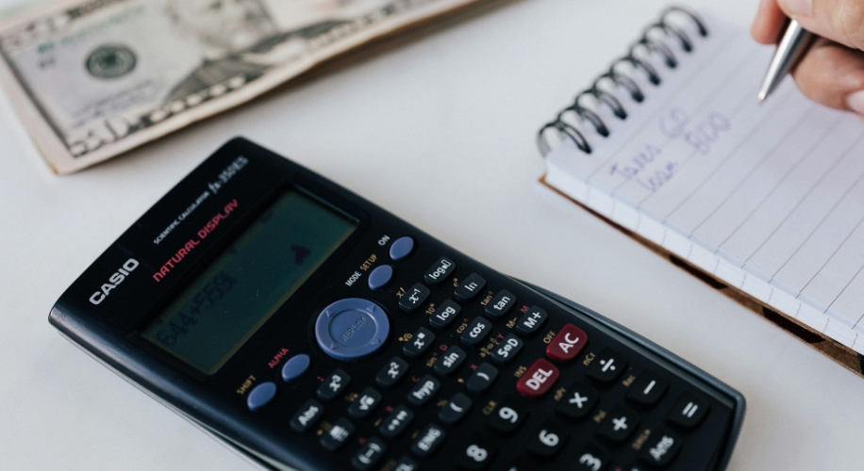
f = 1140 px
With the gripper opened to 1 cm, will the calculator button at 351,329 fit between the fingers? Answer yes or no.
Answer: No
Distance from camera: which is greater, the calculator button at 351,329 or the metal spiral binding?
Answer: The metal spiral binding
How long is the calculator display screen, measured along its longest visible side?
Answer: 6.2 cm
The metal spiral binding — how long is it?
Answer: 6.6 cm
